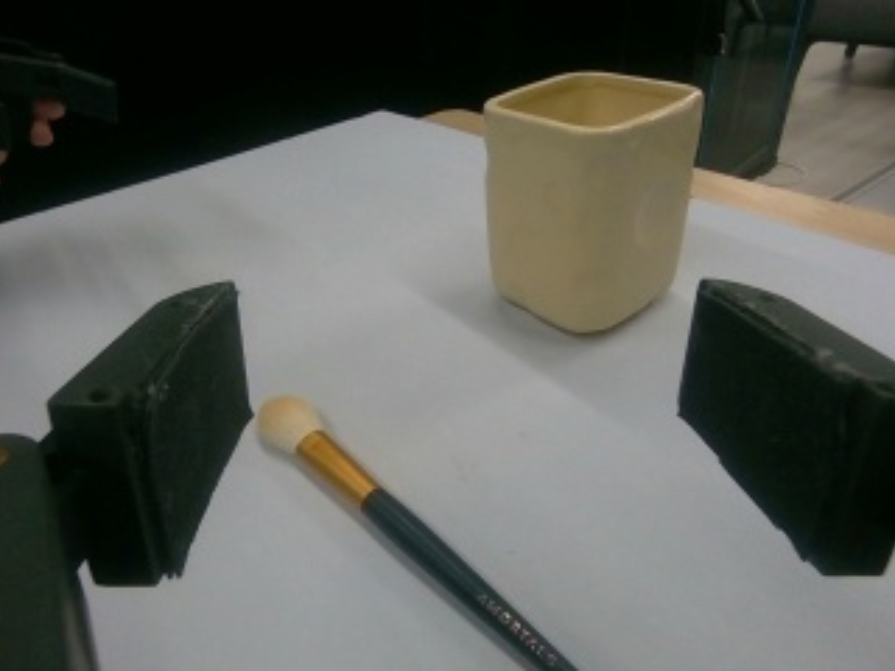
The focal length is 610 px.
1. Measured side to side, is the cream square cup larger than 56 mm?
Options: No | Yes
Yes
2. How far does the cream square cup extend at its longest?
Options: 251 mm | 452 mm | 140 mm
140 mm
3. checking depth order, the makeup brush or the cream square cup nearer the camera?
Options: the makeup brush | the cream square cup
the makeup brush
